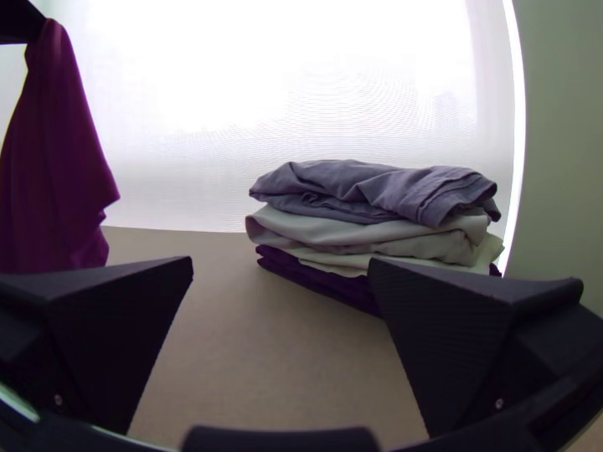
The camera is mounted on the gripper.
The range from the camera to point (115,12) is 47.4 centimetres.
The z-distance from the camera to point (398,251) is 27.3 centimetres.
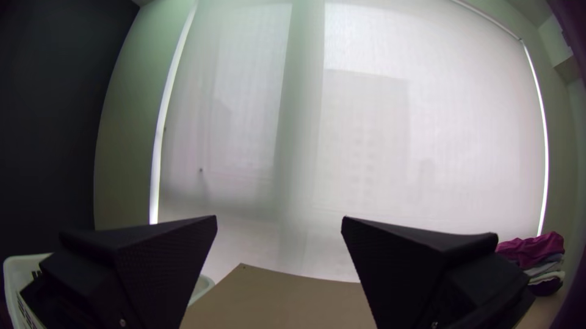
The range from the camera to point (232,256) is 67.6 centimetres.
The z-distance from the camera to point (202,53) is 72.1 centimetres.
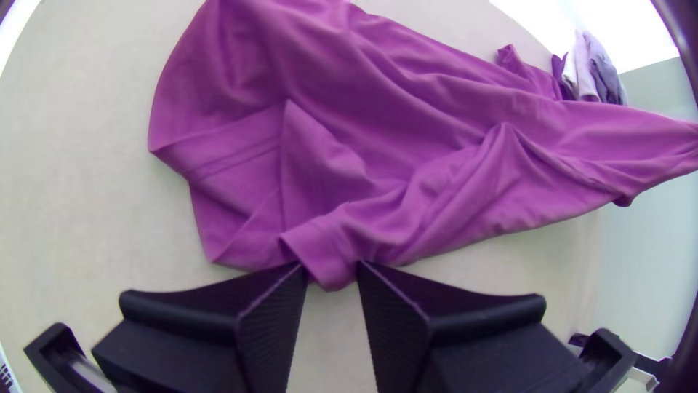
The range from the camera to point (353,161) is 13.4 centimetres.
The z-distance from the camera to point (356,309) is 14.9 centimetres.
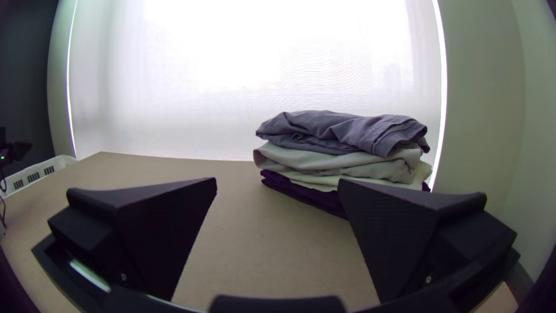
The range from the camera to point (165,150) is 68.3 centimetres.
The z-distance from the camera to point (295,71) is 58.9 centimetres.
